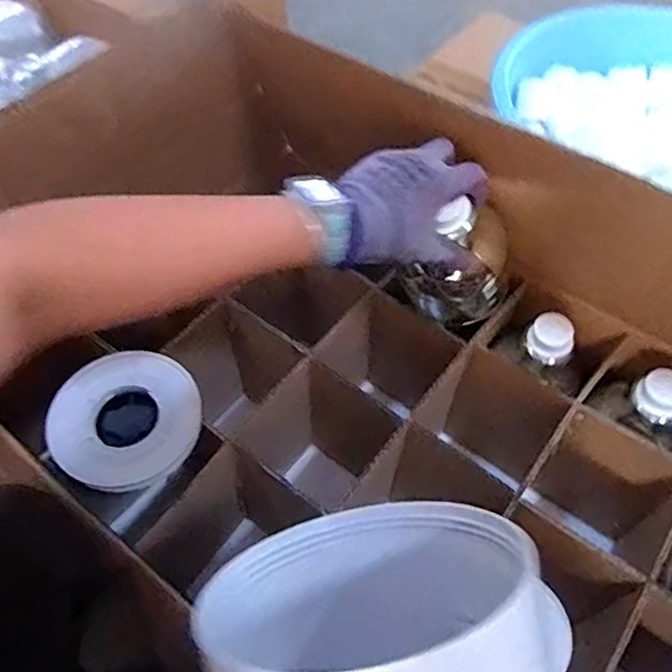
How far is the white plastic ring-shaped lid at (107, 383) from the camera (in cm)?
52.0
